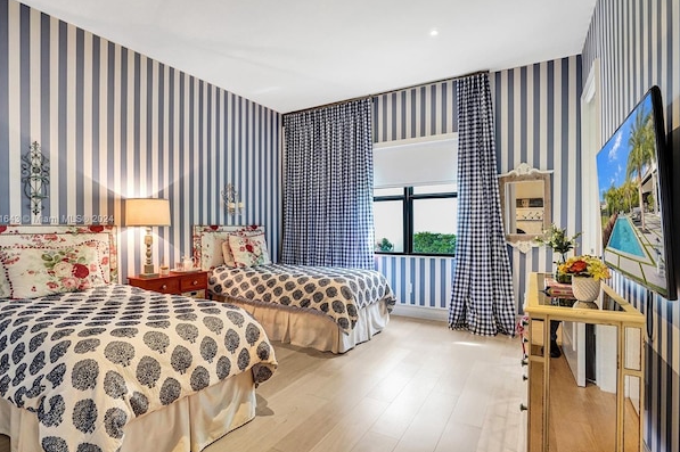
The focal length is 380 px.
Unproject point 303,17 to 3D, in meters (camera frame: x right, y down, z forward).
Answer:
(-0.30, -1.70, 3.04)

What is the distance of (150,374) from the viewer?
1.77 metres

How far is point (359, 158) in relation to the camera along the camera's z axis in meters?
5.01

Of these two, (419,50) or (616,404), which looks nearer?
(616,404)

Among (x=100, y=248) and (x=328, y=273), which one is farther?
(x=328, y=273)

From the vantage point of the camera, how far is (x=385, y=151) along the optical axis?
16.3ft

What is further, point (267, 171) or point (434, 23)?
point (267, 171)

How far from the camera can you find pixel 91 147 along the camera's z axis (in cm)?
339

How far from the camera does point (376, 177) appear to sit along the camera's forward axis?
5.03 meters

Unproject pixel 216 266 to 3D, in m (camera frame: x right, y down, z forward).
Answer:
(-1.46, 0.48, 4.44)

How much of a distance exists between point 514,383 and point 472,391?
381 mm

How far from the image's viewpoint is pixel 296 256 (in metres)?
5.48

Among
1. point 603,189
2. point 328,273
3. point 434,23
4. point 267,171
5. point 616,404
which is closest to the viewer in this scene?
point 616,404

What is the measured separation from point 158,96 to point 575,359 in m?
4.24

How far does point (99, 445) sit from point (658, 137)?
7.70ft

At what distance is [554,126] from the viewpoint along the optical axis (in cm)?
397

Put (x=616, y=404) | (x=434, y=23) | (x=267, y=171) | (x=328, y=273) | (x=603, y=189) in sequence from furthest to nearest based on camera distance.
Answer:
(x=267, y=171)
(x=328, y=273)
(x=434, y=23)
(x=603, y=189)
(x=616, y=404)

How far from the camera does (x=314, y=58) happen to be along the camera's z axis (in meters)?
3.81

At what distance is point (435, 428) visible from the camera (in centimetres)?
225

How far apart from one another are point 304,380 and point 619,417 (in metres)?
2.04

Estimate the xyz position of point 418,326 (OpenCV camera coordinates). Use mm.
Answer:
(913, 1167, 4439)

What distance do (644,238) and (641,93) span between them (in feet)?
2.45

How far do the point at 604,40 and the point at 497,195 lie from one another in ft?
5.96
